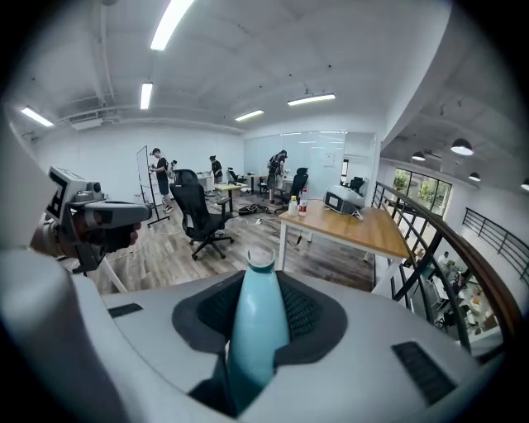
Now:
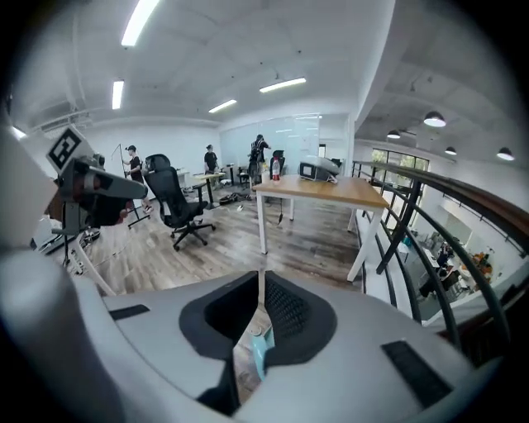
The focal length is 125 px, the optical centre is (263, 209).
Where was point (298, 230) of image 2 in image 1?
[315, 254]
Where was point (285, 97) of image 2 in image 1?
[312, 110]
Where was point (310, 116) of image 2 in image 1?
[336, 131]
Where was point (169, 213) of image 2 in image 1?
[192, 225]
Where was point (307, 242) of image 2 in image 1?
[323, 269]
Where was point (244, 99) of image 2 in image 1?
[271, 110]
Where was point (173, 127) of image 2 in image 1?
[200, 131]
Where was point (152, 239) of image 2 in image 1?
[171, 243]
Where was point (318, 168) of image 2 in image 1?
[345, 201]
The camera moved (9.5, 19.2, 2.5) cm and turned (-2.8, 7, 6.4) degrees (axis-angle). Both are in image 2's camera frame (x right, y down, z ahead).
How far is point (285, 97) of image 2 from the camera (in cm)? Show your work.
Match in image 1: (312, 110)
Lens distortion: too large to triangulate
Depth ≈ 332.8 cm
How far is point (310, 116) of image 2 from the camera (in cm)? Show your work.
Match in image 1: (336, 131)
Lens distortion: too large to triangulate
Depth ≈ 327.9 cm
